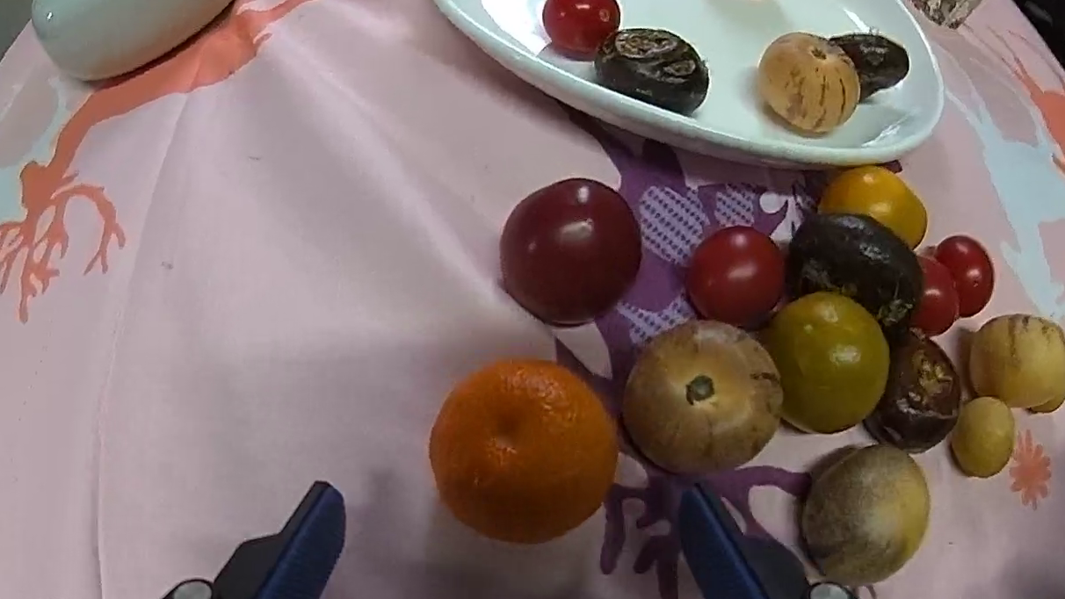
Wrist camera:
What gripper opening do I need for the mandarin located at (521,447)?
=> 44 millimeters.
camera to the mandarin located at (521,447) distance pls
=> 117 millimeters.
